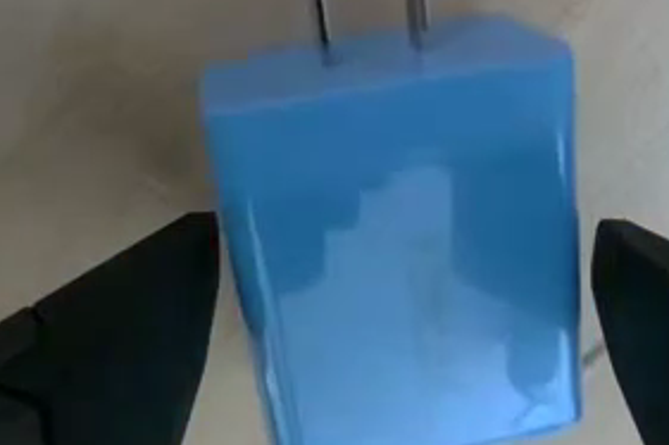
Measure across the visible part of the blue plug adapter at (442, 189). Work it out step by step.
Actual span ~ 4.4 cm
Endpoints: (221, 238), (572, 161)
Span in pixels = sqrt((572 - 221)**2 + (238 - 161)**2) = 359 px
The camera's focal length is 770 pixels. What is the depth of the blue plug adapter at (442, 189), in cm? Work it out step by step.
Depth = focal length * actual span / span in pixels = 770 * 4.4 / 359 = 9.4 cm
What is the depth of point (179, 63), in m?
0.110
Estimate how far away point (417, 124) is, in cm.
9.0
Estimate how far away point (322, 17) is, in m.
0.111
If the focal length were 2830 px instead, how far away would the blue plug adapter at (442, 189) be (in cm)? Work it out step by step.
Depth = focal length * actual span / span in pixels = 2830 * 4.4 / 359 = 34.7 cm
